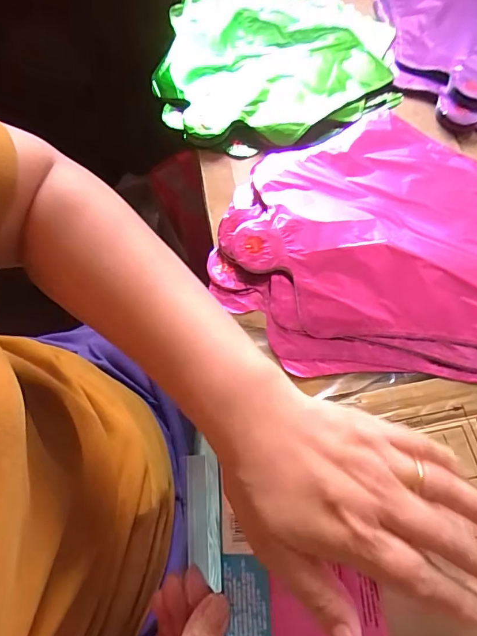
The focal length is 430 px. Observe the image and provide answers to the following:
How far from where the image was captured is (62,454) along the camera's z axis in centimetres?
29.0

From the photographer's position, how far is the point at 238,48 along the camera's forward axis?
1.470ft

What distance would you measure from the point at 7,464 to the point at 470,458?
277 mm

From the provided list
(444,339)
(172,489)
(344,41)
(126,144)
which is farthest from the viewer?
(126,144)

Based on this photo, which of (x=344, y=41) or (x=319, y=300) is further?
(x=344, y=41)

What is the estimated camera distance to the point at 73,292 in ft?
0.806

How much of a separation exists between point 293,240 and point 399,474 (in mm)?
180

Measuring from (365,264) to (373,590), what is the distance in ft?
0.687

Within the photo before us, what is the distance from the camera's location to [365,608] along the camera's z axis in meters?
0.240

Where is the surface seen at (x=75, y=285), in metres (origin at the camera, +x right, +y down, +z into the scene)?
(-0.092, -0.018, 0.240)

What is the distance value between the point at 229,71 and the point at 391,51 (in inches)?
7.40

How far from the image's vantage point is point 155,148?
2.806ft

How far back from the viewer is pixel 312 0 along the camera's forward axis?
496mm

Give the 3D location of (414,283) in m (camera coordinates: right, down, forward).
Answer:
(0.134, -0.027, 0.323)

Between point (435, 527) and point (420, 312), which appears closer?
point (435, 527)

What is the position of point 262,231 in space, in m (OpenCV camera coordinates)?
(0.019, -0.069, 0.331)

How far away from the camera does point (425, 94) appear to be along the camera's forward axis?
16.92 inches

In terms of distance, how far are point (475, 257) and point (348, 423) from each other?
195 mm

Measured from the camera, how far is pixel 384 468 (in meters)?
0.219

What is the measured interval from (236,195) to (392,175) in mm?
140

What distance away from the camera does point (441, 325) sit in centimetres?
31.3

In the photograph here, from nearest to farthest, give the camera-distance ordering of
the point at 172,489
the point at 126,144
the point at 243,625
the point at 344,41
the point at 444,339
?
the point at 243,625
the point at 444,339
the point at 172,489
the point at 344,41
the point at 126,144

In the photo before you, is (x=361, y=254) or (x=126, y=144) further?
(x=126, y=144)
